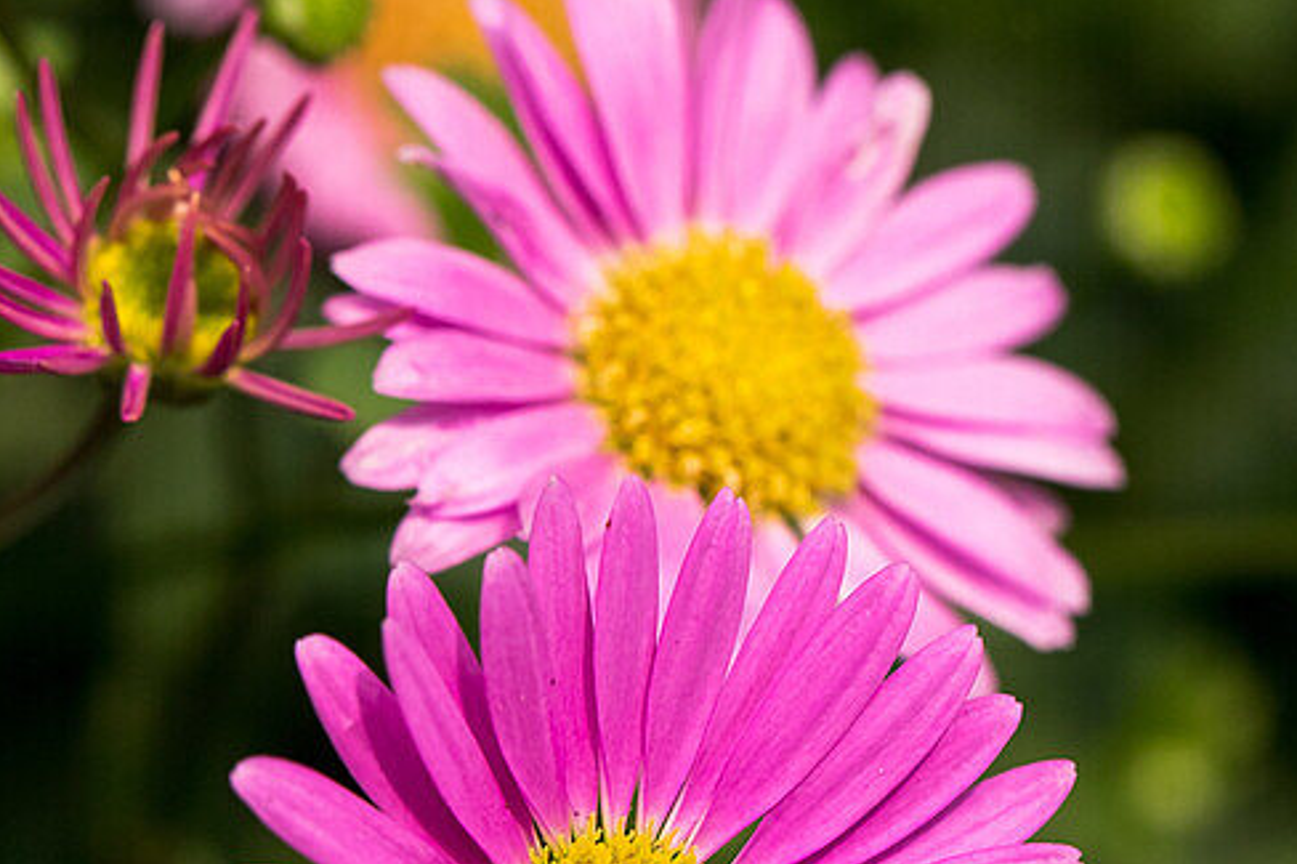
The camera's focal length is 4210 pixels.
The out-of-focus pink flower near (724,309) appears at a camera distance of 145 mm.
The front-to-back separation from point (782,312) back to point (97,551) is 31 mm.
The distance between the lens and point (857,216) is 148 mm.
